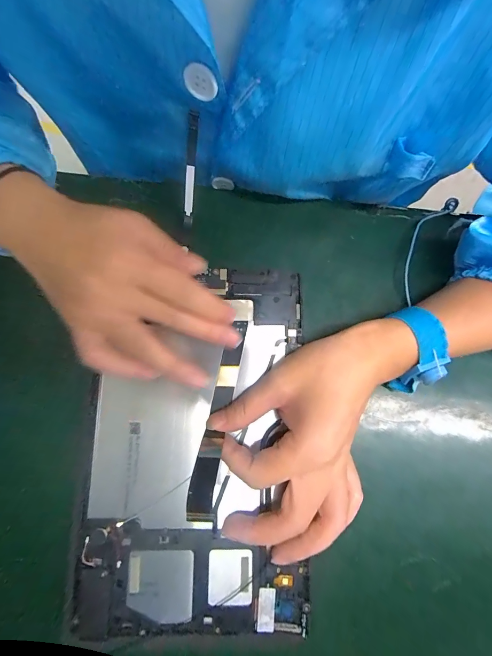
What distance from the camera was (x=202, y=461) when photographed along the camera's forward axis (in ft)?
0.601

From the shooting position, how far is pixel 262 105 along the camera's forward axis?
18.9 centimetres

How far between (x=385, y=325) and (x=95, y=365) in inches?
7.39

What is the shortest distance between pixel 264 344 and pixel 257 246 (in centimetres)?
9.4

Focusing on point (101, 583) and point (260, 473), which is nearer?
point (260, 473)

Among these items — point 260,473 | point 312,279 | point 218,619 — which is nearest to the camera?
point 260,473

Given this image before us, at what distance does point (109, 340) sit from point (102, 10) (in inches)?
7.08

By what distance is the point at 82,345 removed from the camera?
19.2 centimetres

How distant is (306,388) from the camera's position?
0.643 ft

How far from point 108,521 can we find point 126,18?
0.297m

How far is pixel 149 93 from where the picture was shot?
213mm

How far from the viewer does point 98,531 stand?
0.208 m

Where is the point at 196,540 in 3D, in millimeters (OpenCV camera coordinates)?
(-32, 141, 212)

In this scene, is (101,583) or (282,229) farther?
(282,229)

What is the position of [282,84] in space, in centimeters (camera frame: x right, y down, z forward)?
(2.0, -13.3, 17.3)

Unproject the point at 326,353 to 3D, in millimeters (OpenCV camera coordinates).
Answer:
(52, 16, 207)

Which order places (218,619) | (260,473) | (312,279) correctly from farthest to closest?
(312,279) → (218,619) → (260,473)

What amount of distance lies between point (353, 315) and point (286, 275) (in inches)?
2.88

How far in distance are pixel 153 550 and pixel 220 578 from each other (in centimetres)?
4.8

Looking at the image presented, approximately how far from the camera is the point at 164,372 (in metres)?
0.202

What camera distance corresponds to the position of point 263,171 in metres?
0.244

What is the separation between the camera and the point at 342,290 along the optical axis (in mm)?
279

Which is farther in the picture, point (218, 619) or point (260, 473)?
point (218, 619)
